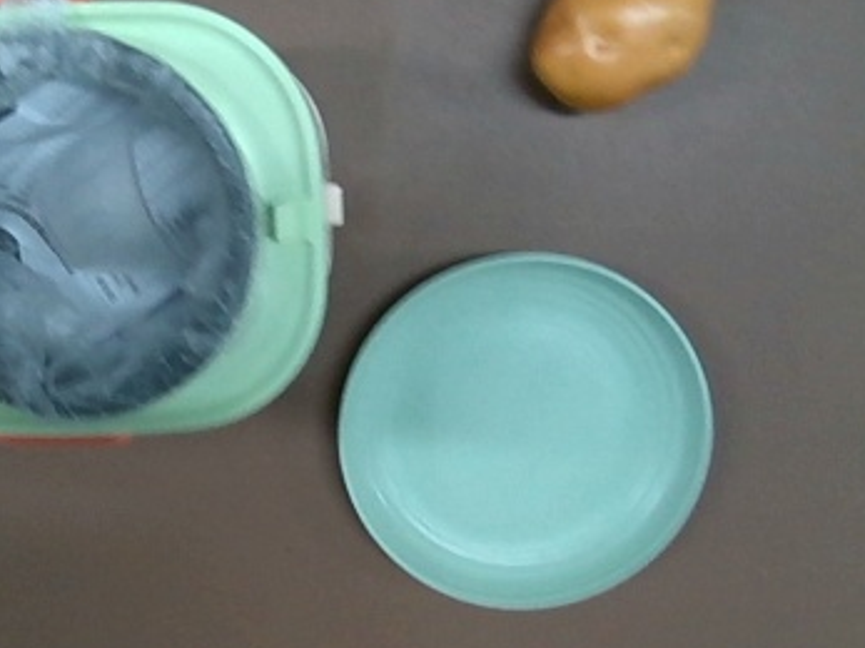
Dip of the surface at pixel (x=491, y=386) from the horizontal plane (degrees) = 3
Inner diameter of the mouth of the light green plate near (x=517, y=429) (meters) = 0.19
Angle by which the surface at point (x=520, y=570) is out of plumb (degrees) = 66
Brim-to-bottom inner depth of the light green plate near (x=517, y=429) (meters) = 0.02
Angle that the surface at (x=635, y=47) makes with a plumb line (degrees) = 77
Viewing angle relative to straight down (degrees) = 10
